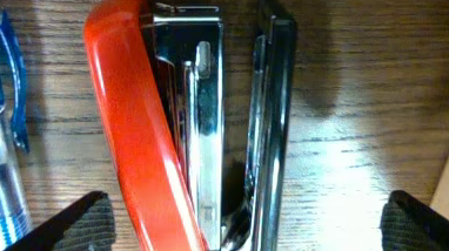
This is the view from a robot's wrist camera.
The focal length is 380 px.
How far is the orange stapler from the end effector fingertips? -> 4.9 cm.
